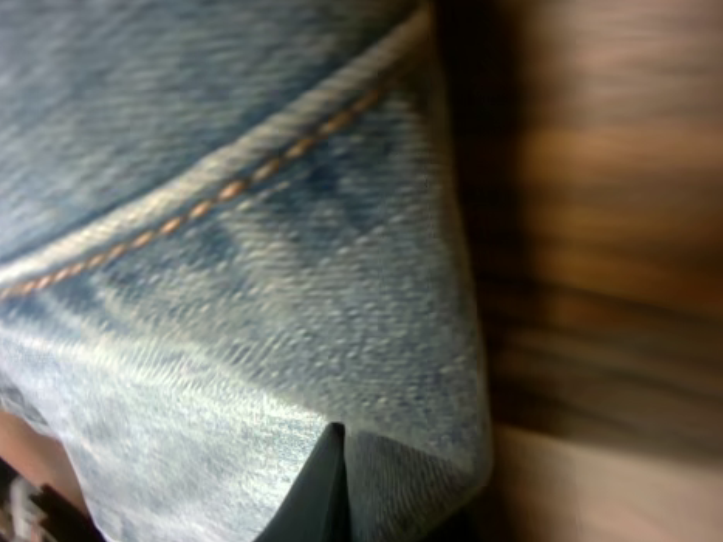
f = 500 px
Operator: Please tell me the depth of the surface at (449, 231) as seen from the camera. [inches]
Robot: 2.9
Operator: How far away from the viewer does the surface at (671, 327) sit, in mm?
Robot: 64
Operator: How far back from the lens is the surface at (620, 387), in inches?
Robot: 2.8
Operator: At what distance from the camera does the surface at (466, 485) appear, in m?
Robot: 0.089
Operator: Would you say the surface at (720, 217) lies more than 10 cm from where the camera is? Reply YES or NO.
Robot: NO
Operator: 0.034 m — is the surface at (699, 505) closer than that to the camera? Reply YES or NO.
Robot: NO
